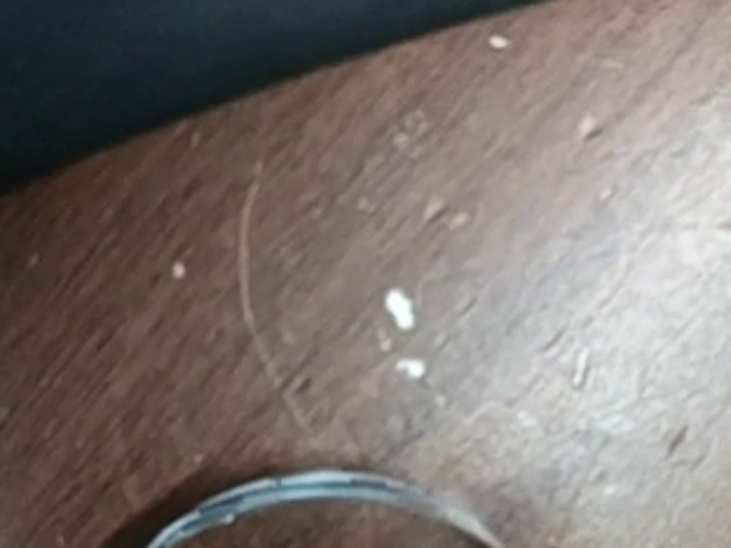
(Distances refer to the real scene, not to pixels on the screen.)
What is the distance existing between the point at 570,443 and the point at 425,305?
0.084 ft

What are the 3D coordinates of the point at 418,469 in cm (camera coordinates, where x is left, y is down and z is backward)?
(-0.6, 2.4, -9.3)

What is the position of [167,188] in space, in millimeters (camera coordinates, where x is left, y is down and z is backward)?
(23, -10, -89)

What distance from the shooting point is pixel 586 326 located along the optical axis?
0.095 metres

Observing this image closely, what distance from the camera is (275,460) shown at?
0.299 feet

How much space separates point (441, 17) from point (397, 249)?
0.029 meters

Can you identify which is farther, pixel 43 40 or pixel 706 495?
pixel 706 495

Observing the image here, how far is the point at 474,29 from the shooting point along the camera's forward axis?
0.093 meters

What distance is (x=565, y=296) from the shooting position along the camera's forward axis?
0.310 feet

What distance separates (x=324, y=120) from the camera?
0.298 ft

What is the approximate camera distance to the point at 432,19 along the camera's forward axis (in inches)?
3.60

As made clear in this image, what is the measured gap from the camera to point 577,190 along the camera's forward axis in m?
0.094

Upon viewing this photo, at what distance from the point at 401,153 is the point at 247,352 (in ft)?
0.097

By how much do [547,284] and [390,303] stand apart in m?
0.019

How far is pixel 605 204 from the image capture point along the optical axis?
95mm

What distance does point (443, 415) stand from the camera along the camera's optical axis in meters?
0.093

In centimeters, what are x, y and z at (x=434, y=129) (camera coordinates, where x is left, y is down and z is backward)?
(-0.8, -1.7, -9.2)
